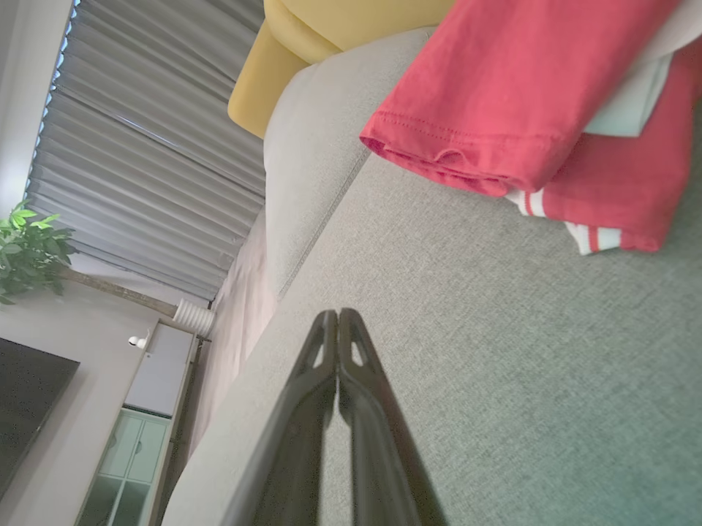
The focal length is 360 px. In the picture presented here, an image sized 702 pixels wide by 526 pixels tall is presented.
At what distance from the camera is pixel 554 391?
13.3 cm

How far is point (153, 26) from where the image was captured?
2.991 meters

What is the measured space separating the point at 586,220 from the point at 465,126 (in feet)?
0.263

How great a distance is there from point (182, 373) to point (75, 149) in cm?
234.5

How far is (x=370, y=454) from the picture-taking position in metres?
0.060

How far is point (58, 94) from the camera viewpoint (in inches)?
118.96

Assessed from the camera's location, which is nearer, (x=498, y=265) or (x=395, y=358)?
(x=498, y=265)

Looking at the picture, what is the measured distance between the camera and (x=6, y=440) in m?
1.807

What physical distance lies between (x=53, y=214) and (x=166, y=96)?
162.7cm

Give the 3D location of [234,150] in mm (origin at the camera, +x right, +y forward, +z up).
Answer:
(-1142, 3554, 1093)

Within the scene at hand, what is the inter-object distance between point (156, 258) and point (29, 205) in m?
1.236

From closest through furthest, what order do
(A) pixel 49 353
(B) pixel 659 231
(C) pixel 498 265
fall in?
(B) pixel 659 231 → (C) pixel 498 265 → (A) pixel 49 353

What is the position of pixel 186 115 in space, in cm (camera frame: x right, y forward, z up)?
(-151.9, 333.6, 136.2)

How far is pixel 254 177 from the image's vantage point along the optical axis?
369.7 centimetres

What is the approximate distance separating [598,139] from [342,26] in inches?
44.55

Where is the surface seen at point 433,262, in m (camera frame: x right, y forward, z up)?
(0.048, 0.216, 0.000)

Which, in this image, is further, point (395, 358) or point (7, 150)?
point (7, 150)

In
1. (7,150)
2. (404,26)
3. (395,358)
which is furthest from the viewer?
(7,150)

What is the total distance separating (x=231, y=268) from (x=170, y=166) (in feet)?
3.889

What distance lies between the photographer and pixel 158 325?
2.925m

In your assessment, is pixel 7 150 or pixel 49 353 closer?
pixel 49 353

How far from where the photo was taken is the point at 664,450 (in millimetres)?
103

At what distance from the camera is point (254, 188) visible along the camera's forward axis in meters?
3.748
